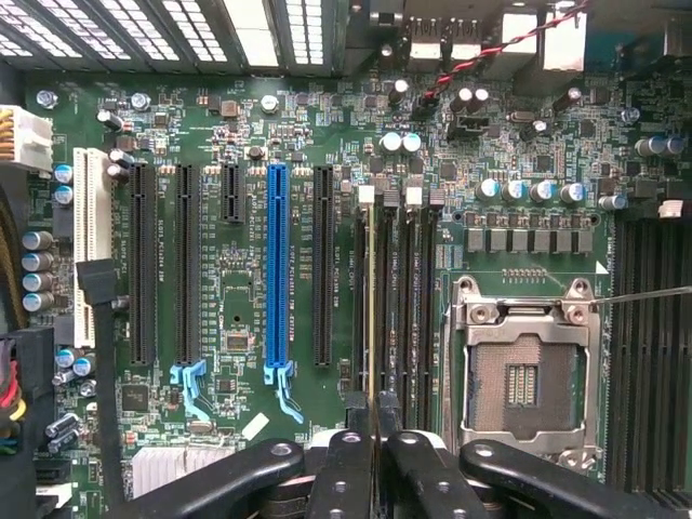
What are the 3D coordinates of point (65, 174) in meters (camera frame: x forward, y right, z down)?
(0.186, -0.124, -0.040)

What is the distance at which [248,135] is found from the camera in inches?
7.76

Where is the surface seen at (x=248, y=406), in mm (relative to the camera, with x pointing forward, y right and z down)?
(201, -46, 67)

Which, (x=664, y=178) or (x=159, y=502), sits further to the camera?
(x=664, y=178)

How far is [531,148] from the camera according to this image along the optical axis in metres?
0.202

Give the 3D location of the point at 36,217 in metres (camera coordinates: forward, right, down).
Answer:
(0.194, -0.142, -0.022)

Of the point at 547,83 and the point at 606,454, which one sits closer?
the point at 547,83

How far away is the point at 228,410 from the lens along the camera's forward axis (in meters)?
0.201

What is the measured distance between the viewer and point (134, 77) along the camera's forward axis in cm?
19.4

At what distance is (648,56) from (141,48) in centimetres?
22.0

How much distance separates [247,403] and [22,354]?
96 mm

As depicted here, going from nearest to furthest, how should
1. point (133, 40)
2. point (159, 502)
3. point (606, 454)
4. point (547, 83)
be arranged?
point (159, 502) → point (133, 40) → point (547, 83) → point (606, 454)

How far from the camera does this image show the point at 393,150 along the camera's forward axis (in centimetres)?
19.2

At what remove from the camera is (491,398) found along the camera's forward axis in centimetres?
20.2

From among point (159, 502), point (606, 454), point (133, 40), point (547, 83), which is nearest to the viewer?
point (159, 502)

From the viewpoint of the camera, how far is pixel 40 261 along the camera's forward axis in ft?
0.618

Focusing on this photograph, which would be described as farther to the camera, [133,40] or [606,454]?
[606,454]

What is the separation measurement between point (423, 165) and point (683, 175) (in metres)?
0.129

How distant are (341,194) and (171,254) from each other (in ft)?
0.275

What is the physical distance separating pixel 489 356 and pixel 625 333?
69mm

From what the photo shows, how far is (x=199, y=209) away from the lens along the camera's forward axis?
19.5 centimetres

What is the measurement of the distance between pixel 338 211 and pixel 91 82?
0.128 m

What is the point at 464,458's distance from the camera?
0.324 ft
